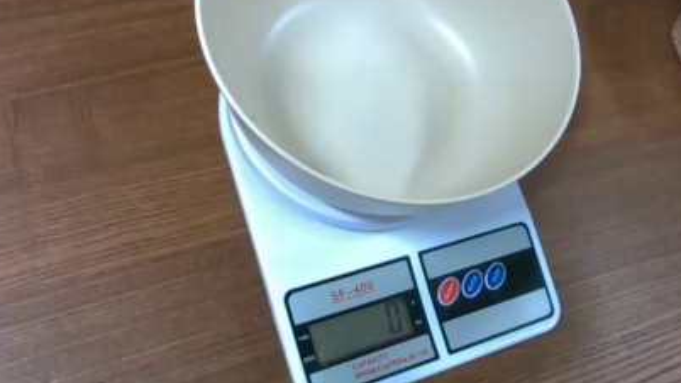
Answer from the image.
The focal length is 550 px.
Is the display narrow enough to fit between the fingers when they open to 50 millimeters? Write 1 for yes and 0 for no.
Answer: 1
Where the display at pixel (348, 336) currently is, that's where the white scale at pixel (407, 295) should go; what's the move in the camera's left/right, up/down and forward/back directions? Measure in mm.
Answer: left by 30, down by 19, back by 11
